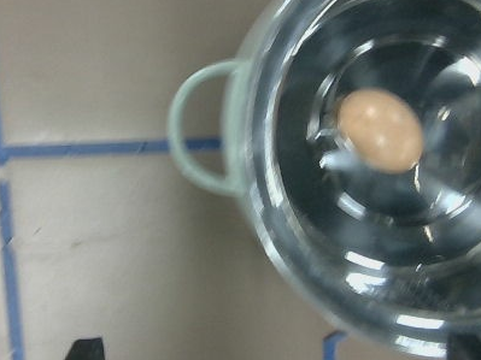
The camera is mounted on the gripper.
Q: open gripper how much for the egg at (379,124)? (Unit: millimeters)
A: 41
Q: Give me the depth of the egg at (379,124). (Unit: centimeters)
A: 34
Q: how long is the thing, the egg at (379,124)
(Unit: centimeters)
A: 6
